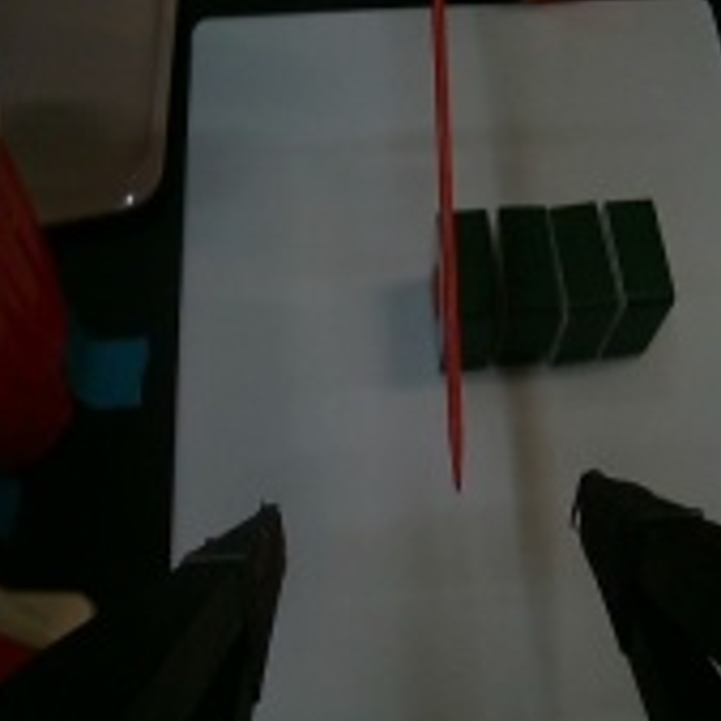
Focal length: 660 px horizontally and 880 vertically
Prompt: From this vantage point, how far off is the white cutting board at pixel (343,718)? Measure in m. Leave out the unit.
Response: 0.239

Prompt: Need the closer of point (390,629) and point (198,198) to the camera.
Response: point (390,629)

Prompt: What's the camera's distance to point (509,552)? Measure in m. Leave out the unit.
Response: 0.256

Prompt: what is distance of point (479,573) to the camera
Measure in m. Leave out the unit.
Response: 0.254

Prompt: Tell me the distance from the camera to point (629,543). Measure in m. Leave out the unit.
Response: 0.116

